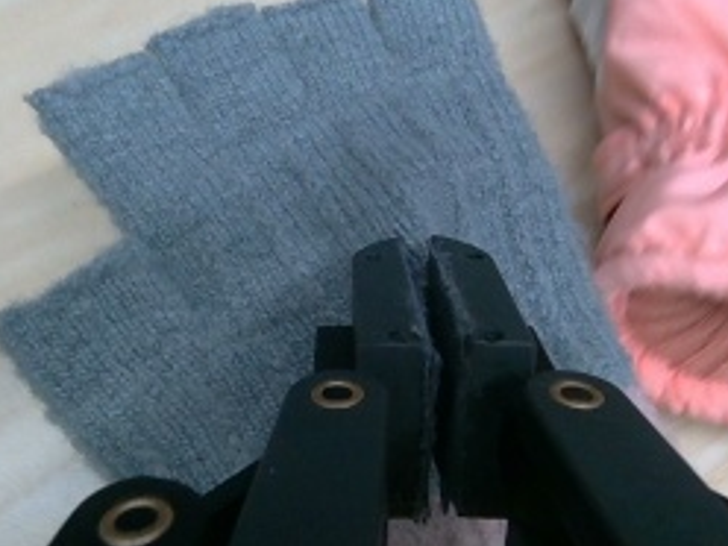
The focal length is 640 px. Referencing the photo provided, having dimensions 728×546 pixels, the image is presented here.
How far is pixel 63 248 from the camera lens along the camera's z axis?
0.526 feet

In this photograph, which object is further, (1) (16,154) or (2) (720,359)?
(1) (16,154)

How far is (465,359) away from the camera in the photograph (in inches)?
3.11

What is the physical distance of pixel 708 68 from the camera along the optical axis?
14.5 centimetres

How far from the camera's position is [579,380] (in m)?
0.075

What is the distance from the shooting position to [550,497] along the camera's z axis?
66 mm

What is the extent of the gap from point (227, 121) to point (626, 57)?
98 millimetres

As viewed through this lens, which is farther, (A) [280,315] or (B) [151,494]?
(A) [280,315]

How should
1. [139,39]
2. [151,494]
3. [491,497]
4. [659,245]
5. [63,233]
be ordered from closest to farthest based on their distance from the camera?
[151,494], [491,497], [659,245], [63,233], [139,39]

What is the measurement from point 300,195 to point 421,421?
0.074 metres

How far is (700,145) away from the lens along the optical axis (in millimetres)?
135

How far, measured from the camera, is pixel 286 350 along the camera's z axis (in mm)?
129

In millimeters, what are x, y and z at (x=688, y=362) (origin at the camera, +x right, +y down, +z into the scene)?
(69, 19, 135)

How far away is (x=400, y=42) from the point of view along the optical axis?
0.161 m

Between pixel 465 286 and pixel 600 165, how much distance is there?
0.085m

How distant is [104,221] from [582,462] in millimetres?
139

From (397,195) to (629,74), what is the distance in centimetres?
6.5

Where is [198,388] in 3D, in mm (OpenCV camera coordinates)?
(-32, 22, 124)

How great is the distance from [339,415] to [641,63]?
0.413 ft

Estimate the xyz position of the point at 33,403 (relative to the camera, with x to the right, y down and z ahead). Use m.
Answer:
(-0.074, 0.029, 0.143)

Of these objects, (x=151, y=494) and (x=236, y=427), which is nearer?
(x=151, y=494)

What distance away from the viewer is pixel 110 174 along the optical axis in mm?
133

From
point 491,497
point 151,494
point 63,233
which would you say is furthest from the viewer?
point 63,233
